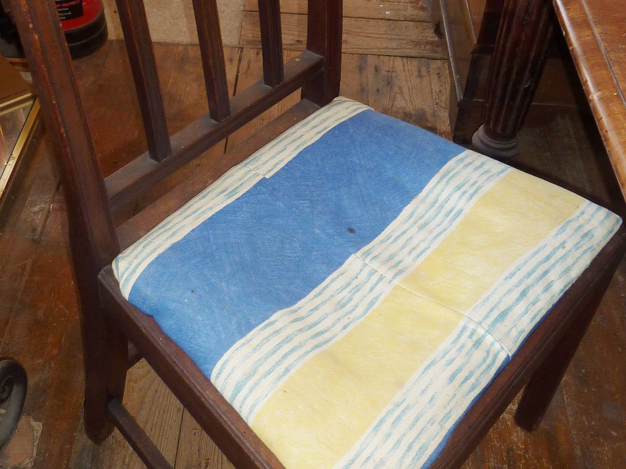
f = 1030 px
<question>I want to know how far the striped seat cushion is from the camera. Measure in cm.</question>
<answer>It's roughly 97.9 cm from the lens.</answer>
